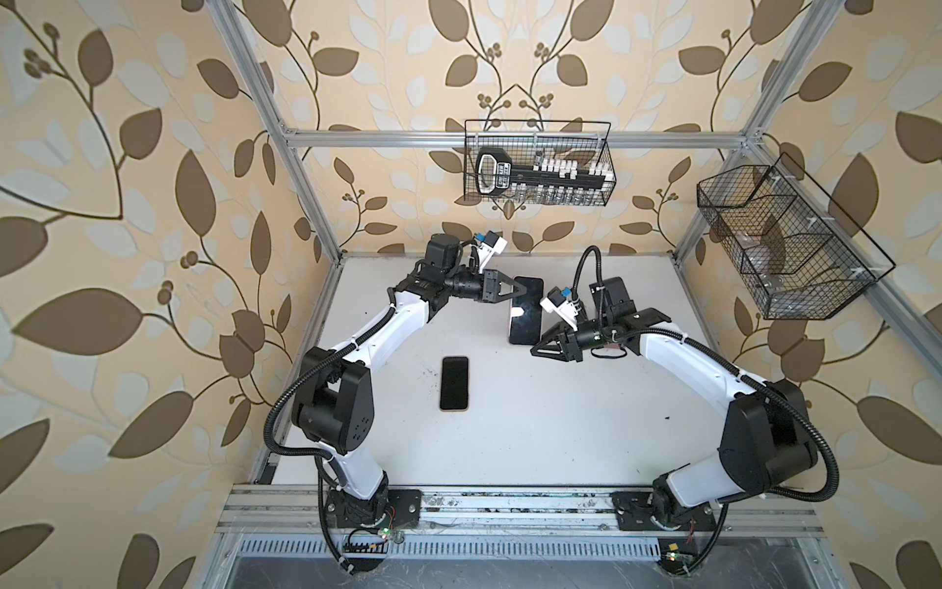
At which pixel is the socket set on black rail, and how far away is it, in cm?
(566, 181), 85.2 cm
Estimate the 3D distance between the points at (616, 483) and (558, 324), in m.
0.37
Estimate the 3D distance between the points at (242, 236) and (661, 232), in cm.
119.5
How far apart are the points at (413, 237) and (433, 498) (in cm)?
77.9
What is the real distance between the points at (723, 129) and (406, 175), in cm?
84.4
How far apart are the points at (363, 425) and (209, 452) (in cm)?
45.6
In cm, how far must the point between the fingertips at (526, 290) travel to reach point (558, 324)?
10.1
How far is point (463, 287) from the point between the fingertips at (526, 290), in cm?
13.7
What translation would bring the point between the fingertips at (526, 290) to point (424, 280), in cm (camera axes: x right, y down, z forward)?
-20.0, -2.0, -8.8
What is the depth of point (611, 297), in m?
0.68
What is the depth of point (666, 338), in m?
0.57
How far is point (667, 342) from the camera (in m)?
0.57
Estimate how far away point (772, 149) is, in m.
0.87
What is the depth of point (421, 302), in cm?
61.3
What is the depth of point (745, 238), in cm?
83.0
